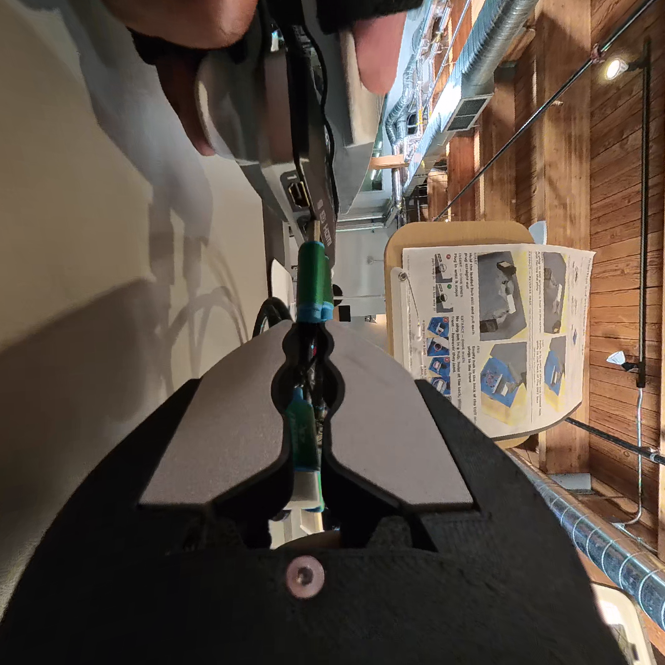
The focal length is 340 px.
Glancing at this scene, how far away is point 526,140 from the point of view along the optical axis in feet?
13.610

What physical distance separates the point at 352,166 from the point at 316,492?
135mm

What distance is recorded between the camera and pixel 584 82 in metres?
3.131

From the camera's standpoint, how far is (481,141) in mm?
4544

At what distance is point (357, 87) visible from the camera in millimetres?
115

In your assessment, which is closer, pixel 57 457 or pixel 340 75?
pixel 57 457

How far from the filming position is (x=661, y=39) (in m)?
2.490

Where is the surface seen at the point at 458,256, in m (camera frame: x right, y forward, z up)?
(0.175, 0.489, 0.105)

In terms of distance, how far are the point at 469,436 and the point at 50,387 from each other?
0.341ft

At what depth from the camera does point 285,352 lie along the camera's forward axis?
0.108m

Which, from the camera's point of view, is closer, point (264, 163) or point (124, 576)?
point (124, 576)

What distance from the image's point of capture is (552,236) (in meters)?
3.186

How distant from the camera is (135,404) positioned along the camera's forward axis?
0.114m

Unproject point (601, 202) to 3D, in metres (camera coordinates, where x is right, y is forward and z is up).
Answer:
(2.260, 3.042, 1.092)

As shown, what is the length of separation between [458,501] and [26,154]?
4.95 inches

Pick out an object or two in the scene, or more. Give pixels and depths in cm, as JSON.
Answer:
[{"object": "pale tabletop", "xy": [42, 248], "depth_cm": 8.2}, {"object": "dark grey hub", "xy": [301, 188], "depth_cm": 12.1}, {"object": "printed sheet", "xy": [518, 335], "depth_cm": 51.5}]

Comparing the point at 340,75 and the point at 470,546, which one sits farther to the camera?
the point at 340,75

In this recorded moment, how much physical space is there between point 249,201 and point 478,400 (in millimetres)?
413
